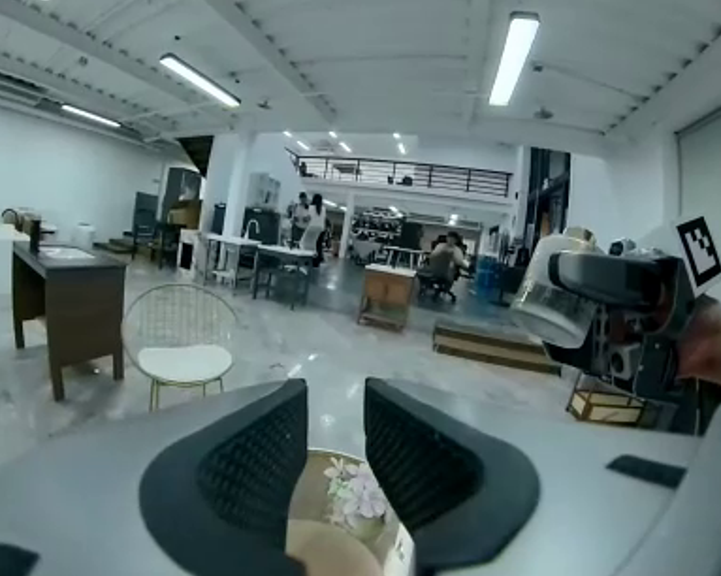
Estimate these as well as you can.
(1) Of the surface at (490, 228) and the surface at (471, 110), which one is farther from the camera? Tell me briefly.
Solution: That would be the surface at (490, 228).
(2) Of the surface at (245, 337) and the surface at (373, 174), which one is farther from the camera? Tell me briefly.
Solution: That would be the surface at (373, 174).
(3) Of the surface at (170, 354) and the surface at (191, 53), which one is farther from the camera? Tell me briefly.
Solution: That would be the surface at (191, 53).
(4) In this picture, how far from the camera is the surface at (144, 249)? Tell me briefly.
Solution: The depth is 4.86 m.
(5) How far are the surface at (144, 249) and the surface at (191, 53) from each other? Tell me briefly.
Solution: ~4.14 m
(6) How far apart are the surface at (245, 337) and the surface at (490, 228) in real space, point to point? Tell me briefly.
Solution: Best guess: 4.59 m.
